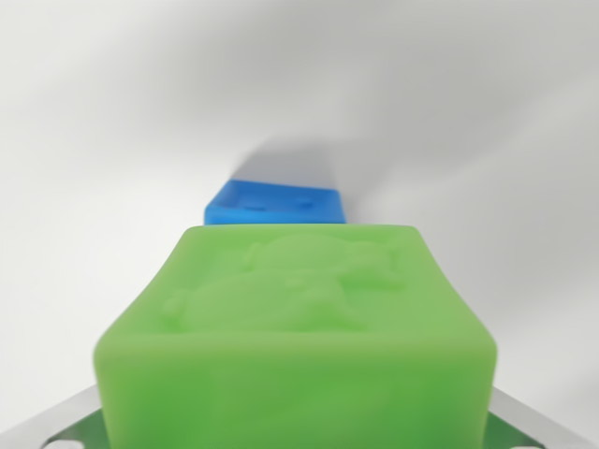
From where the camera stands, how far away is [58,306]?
0.247m

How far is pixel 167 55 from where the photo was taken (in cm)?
21.0

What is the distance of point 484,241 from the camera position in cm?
23.3

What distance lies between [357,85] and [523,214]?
10.1cm

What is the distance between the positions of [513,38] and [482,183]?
0.210 feet

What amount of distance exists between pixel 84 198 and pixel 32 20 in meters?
0.080

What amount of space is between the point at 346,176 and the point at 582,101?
10.9 cm

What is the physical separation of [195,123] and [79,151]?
0.056 metres

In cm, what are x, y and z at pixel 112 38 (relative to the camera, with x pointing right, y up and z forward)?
(-8.5, 8.1, 20.8)

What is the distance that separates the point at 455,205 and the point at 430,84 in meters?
0.058

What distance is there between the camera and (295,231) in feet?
0.331

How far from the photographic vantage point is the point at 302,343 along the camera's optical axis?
66 mm

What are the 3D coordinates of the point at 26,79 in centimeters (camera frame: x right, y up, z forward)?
(-12.5, 6.6, 21.3)

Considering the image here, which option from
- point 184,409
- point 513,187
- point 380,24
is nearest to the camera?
point 184,409

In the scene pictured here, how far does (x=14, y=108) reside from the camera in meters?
0.217

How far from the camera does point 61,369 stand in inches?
10.14

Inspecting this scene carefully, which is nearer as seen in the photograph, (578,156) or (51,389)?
(578,156)

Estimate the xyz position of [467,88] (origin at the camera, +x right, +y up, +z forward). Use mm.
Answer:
(71, 61, 212)

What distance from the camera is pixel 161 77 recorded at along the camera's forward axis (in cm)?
21.2

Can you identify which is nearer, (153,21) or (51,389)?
(153,21)

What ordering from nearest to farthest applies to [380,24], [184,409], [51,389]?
1. [184,409]
2. [380,24]
3. [51,389]

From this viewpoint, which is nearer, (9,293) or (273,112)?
(273,112)

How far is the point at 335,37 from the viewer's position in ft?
0.678
